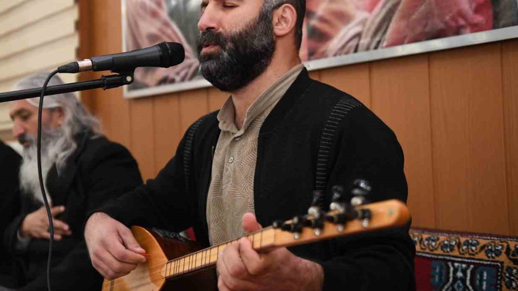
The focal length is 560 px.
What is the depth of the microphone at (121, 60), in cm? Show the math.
Edges: (58, 72), (182, 46)
Physical size across the line of sight ≈ 27.1 cm
Size in the image = √((182 − 58)² + (72 − 46)²) = 127 px
Depth = focal length × physical size ÷ size in the image = 560 × 27.1 ÷ 127 = 119.5 cm
